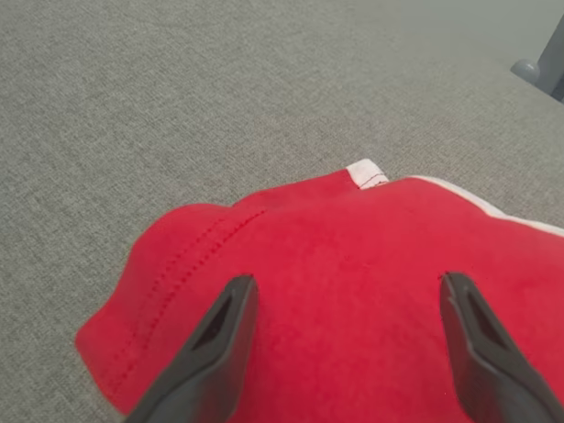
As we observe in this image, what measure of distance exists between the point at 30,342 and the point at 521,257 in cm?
17.2

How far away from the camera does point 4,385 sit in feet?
0.534

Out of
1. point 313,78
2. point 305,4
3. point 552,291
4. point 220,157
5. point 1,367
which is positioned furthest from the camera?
point 305,4

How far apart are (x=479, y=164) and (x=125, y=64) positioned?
19.9 centimetres

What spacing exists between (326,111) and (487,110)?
10.9 centimetres

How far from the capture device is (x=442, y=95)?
0.279 m

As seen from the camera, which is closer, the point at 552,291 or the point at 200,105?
the point at 552,291

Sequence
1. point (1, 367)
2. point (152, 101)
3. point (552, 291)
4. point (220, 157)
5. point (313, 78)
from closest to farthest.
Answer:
point (552, 291) → point (1, 367) → point (220, 157) → point (152, 101) → point (313, 78)

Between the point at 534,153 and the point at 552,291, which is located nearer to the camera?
the point at 552,291

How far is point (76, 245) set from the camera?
0.193m

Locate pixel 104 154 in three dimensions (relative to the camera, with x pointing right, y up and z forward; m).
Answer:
(-0.080, 0.026, 0.222)

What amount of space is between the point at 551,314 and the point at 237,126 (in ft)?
0.560

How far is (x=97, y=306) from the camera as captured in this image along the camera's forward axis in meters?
0.177

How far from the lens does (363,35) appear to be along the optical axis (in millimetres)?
317

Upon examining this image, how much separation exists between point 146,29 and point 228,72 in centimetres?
6.0

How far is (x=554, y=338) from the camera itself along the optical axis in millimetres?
118

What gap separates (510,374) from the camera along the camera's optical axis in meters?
0.070

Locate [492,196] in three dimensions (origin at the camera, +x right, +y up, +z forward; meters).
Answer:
(0.108, 0.008, 0.223)

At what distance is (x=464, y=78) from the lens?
11.82 inches

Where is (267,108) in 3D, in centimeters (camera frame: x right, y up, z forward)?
(-0.7, 5.4, 25.0)

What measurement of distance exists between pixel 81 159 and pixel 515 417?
208 millimetres

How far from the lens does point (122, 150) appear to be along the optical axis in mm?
223

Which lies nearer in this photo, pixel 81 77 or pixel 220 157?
pixel 220 157
